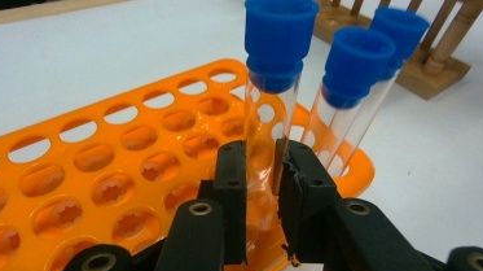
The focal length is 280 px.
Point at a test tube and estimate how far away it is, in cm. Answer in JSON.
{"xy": [361, 48], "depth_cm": 7.5}
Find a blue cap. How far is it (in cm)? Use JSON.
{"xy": [280, 20], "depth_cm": 4.9}
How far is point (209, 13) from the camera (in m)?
0.355
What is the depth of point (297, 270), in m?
0.150
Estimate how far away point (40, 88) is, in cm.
24.0
